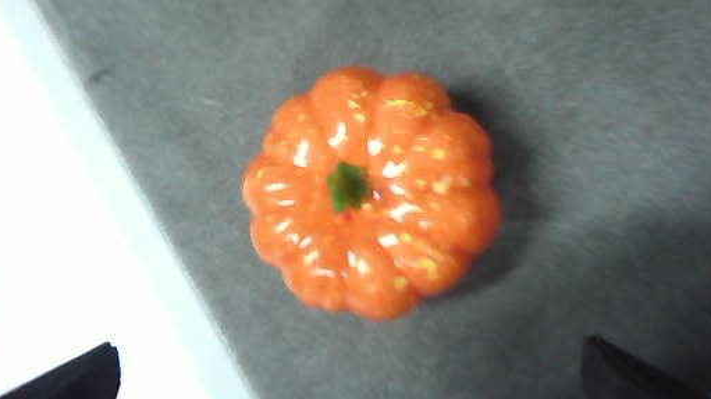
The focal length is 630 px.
The remaining forward travel before the fingers are even with the pumpkin near x=369, y=191 is 2.9 inches.
The horizontal offset in the image from the tool tip to the pumpkin near x=369, y=191 is 0.2 inches to the right.
In the gripper frame, the vertical correction needed to align with the pumpkin near x=369, y=191 is 0.3 inches up.
